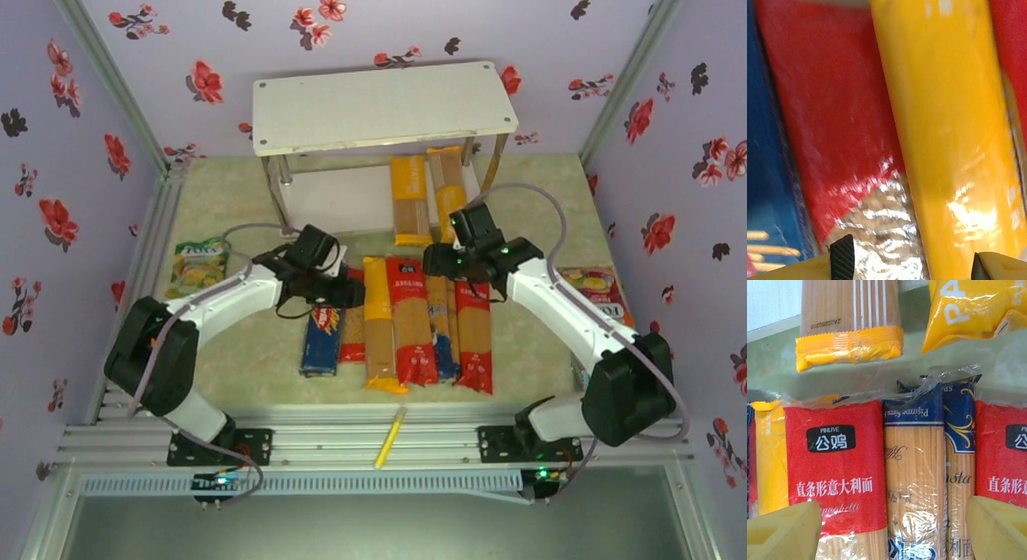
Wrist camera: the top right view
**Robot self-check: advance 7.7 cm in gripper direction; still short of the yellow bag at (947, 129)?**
no

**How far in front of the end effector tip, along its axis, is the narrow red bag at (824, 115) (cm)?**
Approx. 4.8 cm.

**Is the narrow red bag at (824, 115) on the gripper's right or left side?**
Left.

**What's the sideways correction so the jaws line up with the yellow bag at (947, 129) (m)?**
Probably 0.014 m right.

